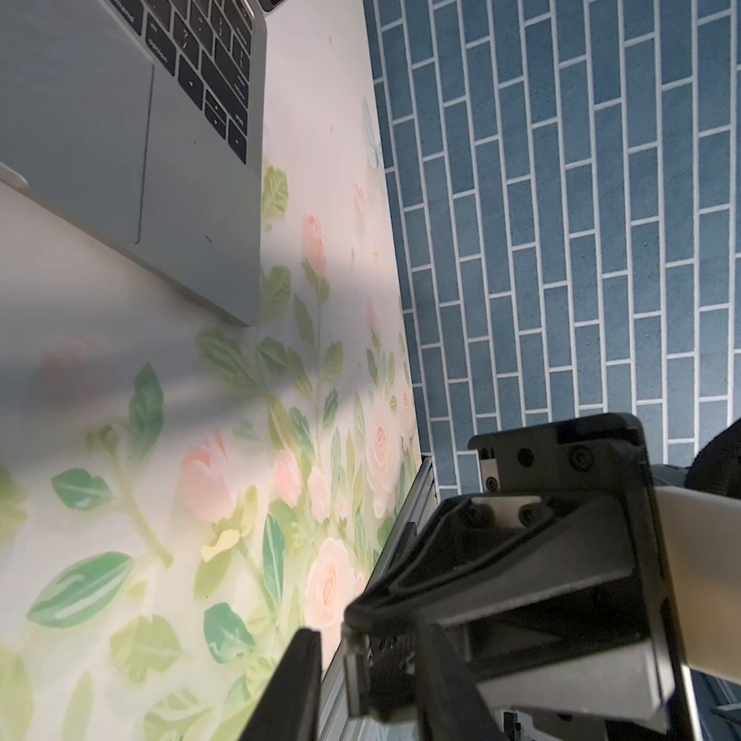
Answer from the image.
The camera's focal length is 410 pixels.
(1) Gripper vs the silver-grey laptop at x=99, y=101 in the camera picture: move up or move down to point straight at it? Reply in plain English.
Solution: In my own camera frame, to point at the silver-grey laptop at x=99, y=101 I have to go up.
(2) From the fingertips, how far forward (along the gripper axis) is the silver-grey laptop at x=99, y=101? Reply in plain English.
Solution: The approach-axis offset between the TCP and the silver-grey laptop at x=99, y=101 is 0.127 m.
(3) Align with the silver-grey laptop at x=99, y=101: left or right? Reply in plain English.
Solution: The silver-grey laptop at x=99, y=101 is positioned to the gripper's left.
